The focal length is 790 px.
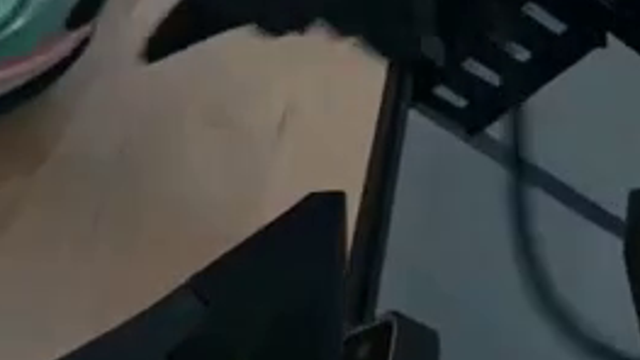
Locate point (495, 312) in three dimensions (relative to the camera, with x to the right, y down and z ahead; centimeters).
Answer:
(39.2, 29.3, 175.5)

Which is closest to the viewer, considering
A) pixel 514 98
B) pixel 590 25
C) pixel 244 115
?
pixel 244 115

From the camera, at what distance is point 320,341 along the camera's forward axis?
0.301ft

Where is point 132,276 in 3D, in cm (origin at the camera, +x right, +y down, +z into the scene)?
(-7.6, 3.9, 34.7)

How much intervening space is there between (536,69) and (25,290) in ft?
1.745

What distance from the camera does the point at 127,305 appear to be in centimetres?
34.0

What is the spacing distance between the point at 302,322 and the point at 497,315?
68.61 inches

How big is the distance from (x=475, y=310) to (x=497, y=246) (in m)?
0.196

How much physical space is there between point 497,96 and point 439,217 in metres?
1.056

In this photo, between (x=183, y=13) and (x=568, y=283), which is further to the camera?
(x=568, y=283)

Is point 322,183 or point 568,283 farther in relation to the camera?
point 568,283

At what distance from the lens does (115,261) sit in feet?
1.136

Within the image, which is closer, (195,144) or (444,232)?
(195,144)

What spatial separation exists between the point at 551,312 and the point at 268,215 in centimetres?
158.9

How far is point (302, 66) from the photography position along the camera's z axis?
459 mm

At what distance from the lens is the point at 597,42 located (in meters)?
0.691

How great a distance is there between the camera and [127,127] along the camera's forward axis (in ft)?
1.243

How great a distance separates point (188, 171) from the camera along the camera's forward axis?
0.385 metres

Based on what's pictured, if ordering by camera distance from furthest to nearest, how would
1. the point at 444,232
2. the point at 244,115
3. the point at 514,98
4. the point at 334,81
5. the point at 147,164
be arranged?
1. the point at 444,232
2. the point at 514,98
3. the point at 334,81
4. the point at 244,115
5. the point at 147,164

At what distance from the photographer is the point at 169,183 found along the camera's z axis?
1.233 ft

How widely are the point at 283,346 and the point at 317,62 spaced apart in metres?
0.399

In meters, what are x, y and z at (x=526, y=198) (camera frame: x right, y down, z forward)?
(0.533, 0.048, 1.996)

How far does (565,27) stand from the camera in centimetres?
68.8
